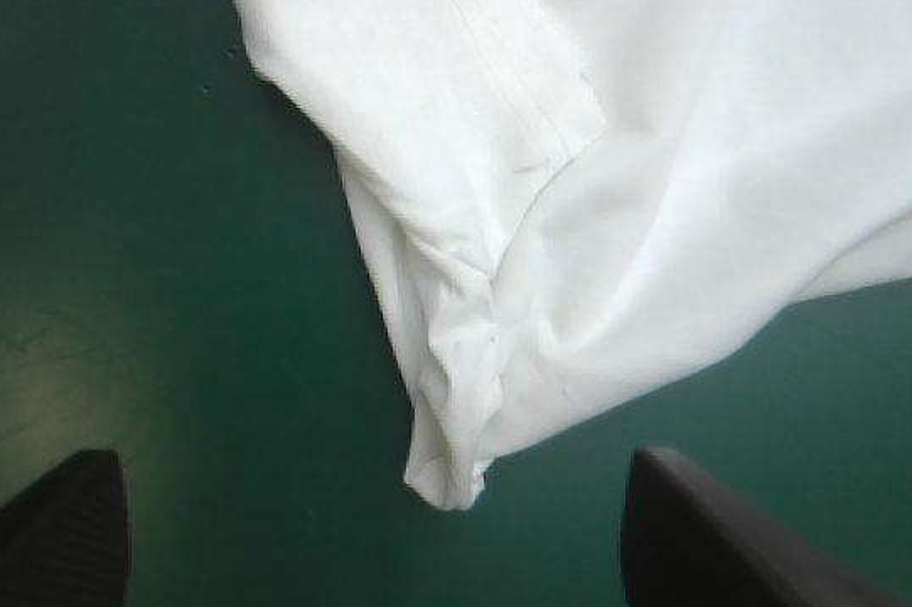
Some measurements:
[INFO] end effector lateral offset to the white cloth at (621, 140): 7.5 centimeters right
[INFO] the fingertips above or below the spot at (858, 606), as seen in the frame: above
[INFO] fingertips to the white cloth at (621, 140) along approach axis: 15.3 centimeters
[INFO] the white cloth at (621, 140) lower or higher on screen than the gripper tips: higher
